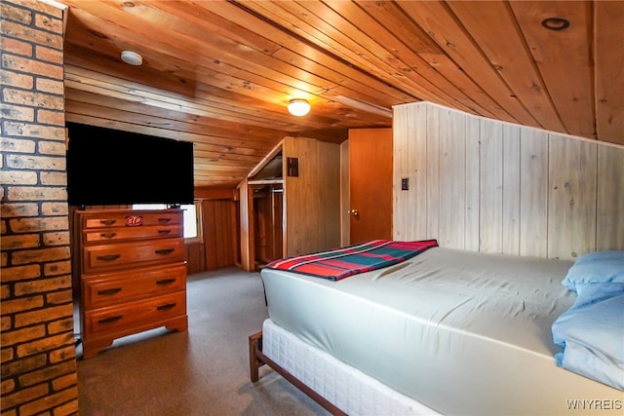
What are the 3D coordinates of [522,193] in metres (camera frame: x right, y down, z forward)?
(1.61, -0.11, 2.29)

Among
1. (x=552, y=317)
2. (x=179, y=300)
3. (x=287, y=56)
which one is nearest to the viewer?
(x=552, y=317)

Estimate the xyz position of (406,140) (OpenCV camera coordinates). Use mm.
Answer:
(935, -669, 2980)

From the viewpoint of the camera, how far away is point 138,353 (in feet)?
7.54

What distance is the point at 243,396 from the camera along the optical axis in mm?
1771

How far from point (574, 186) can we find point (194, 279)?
14.1 ft

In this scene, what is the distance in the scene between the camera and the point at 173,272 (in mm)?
2660

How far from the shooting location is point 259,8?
50.3 inches

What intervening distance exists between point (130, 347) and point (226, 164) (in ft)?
7.84

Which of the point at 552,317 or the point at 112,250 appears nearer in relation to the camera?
the point at 552,317

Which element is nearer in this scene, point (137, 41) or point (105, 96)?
point (137, 41)

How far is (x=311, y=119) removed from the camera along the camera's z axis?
11.1 feet

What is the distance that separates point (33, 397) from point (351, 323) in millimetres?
1450

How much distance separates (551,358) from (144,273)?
2.67 metres

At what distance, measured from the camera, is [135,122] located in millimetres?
2789

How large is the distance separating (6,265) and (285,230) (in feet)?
10.1

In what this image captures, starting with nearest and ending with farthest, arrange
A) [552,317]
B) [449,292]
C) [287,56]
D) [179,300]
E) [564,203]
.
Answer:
[552,317] → [449,292] → [287,56] → [564,203] → [179,300]

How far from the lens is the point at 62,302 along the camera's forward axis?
4.62 feet

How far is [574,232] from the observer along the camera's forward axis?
2090mm

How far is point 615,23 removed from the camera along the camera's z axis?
59 cm

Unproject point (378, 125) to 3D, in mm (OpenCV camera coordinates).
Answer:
(801, -994, 3598)

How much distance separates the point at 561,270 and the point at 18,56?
296 centimetres

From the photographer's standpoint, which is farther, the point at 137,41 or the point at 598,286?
the point at 137,41
